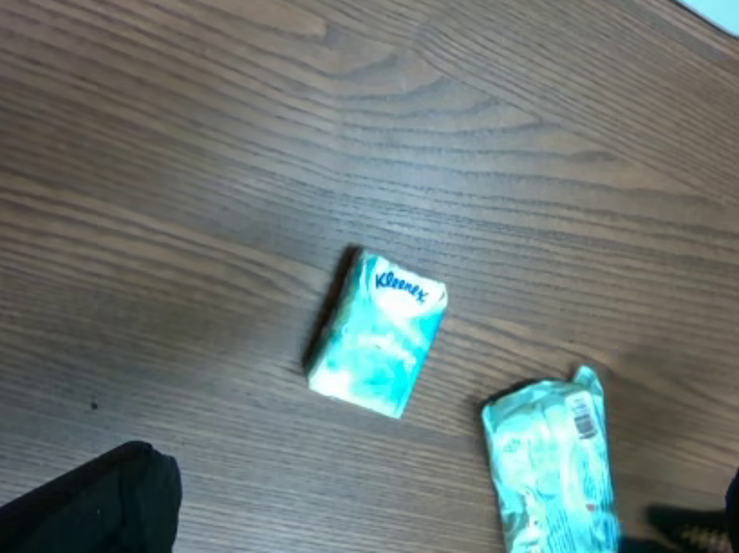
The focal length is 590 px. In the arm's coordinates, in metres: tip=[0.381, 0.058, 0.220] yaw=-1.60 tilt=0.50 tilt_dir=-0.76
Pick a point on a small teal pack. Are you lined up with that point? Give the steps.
Small teal pack: at (369, 358)
Where the gripper would land: (296, 293)
Offset right in the image ≈ 0.032 m
Offset up in the image ≈ -0.030 m
Image right, in the arm's axes = (cos(yaw), sin(yaw)) = (cos(-1.60), sin(-1.60)) = (-0.029, -1.000)
Image up, in the arm's axes = (-sin(yaw), cos(yaw)) = (1.000, -0.029)
Move = offset right × image right + offset up × image up = 0.032 × (-0.029, -1.000) + (-0.030) × (1.000, -0.029) = (-0.031, -0.031) m
New position = tip + move = (0.381, 0.058) + (-0.031, -0.031) = (0.350, 0.027) m
Length of the move = √((-0.031)² + (-0.031)²) = 0.044 m
Lined up (within 0.02 m)? 0.044 ≥ 0.02, so no
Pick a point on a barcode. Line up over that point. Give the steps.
Barcode: at (579, 403)
Where the gripper would land: (296, 293)
Offset right in the image ≈ 0.157 m
Offset up in the image ≈ -0.066 m
Image right, in the arm's axes = (cos(yaw), sin(yaw)) = (cos(-1.60), sin(-1.60)) = (-0.029, -1.000)
Image up, in the arm's axes = (-sin(yaw), cos(yaw)) = (1.000, -0.029)
Move = offset right × image right + offset up × image up = 0.157 × (-0.029, -1.000) + (-0.066) × (1.000, -0.029) = (-0.071, -0.155) m
New position = tip + move = (0.381, 0.058) + (-0.071, -0.155) = (0.310, -0.097) m
Length of the move = √((-0.071)² + (-0.155)²) = 0.170 m
Lined up to begin with (within 0.02 m)? 0.170 ≥ 0.02, so no
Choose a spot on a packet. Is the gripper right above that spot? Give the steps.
Packet: at (546, 420)
Where the gripper would land: (296, 293)
Offset right in the image ≈ 0.134 m
Offset up in the image ≈ -0.074 m
Image right, in the arm's axes = (cos(yaw), sin(yaw)) = (cos(-1.60), sin(-1.60)) = (-0.029, -1.000)
Image up, in the arm's axes = (-sin(yaw), cos(yaw)) = (1.000, -0.029)
Move = offset right × image right + offset up × image up = 0.134 × (-0.029, -1.000) + (-0.074) × (1.000, -0.029) = (-0.078, -0.132) m
New position = tip + move = (0.381, 0.058) + (-0.078, -0.132) = (0.303, -0.074) m
Length of the move = √((-0.078)² + (-0.132)²) = 0.153 m
Lined up (within 0.02 m)? 0.153 ≥ 0.02, so no
